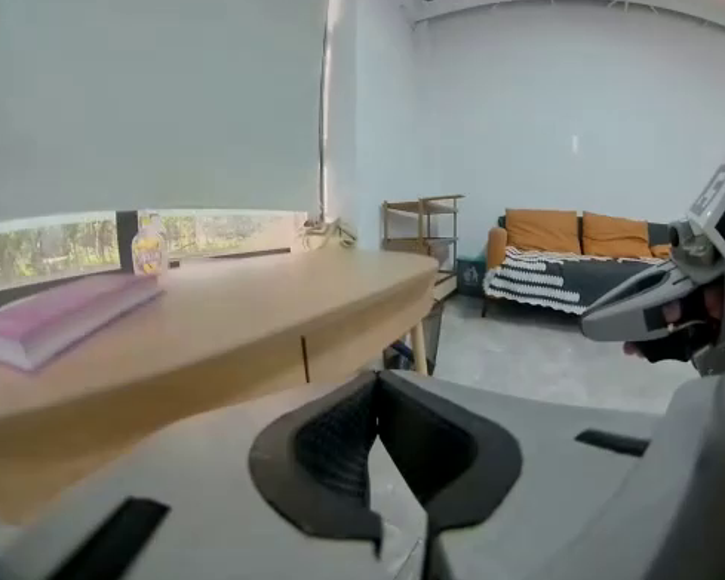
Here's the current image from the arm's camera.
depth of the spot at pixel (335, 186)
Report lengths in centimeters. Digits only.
113.4

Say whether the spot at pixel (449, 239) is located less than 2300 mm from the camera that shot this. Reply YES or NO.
YES

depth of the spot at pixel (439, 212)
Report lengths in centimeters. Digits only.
174.3

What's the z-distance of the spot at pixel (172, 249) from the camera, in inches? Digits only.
26.1

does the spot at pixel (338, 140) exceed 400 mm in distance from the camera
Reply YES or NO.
YES

